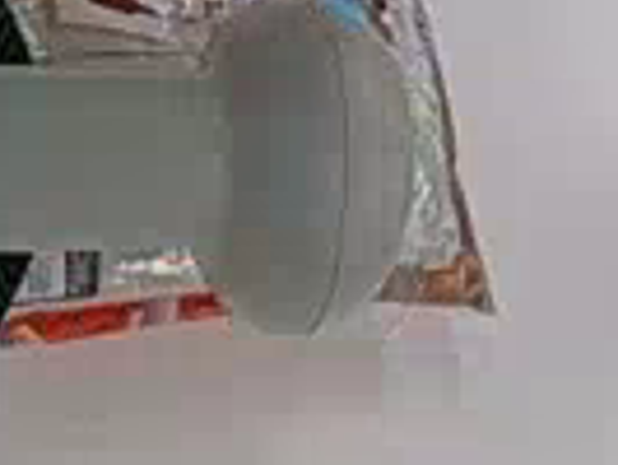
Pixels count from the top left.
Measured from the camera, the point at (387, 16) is 34 cm away.
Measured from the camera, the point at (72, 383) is 30 cm away.
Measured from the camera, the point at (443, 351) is 40 cm away.
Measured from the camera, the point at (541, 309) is 45 cm away.
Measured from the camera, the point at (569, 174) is 49 cm away.
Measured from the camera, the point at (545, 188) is 47 cm away.
